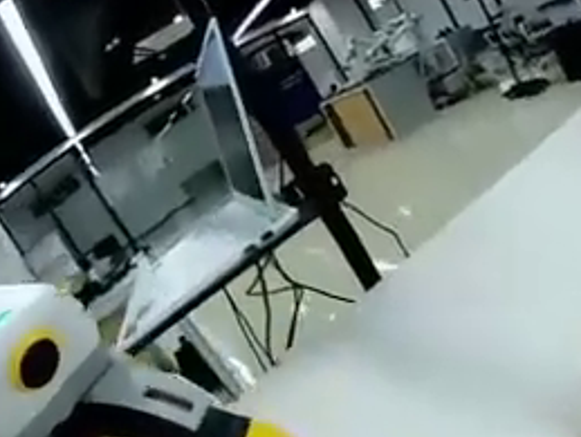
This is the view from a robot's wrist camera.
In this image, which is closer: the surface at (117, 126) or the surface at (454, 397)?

surface at (454, 397)

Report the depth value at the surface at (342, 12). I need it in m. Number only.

5.44

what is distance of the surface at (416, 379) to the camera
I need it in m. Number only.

0.41

